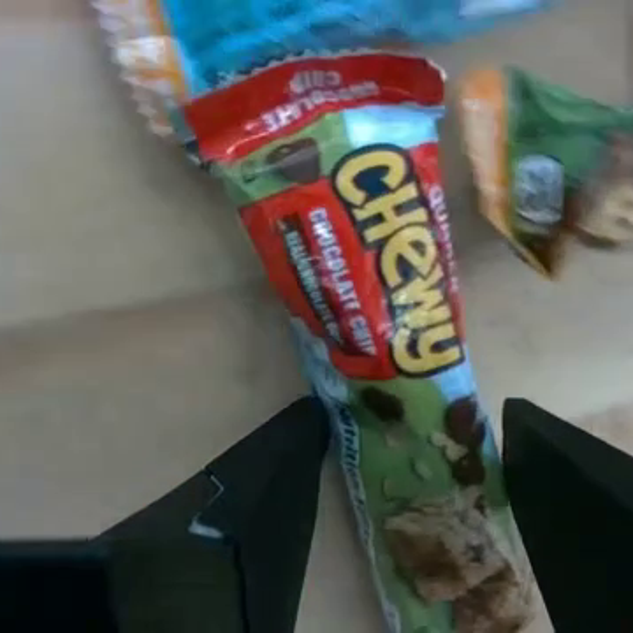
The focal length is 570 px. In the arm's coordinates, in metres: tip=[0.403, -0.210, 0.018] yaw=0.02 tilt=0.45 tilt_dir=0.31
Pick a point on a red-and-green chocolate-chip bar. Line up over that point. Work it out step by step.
Red-and-green chocolate-chip bar: at (380, 334)
Going straight down, the gripper lands at: (410, 421)
Offset right in the picture: about -0.014 m
Offset up in the picture: about 0.022 m
Picture right, in the arm's axes = (cos(yaw), sin(yaw)) = (cos(0.02), sin(0.02)) = (1.000, 0.020)
Picture up, in the arm's axes = (-sin(yaw), cos(yaw)) = (-0.020, 1.000)
Move = offset right * picture right + offset up * picture up = -0.014 * (1.000, 0.020) + 0.022 * (-0.020, 1.000) = (-0.014, 0.022) m
New position = tip + move = (0.403, -0.210) + (-0.014, 0.022) = (0.389, -0.188) m
Distance to move = sqrt((-0.014)^2 + 0.022^2) = 0.026 m
Lined up already (within 0.02 m)? 0.026 >= 0.02, so no
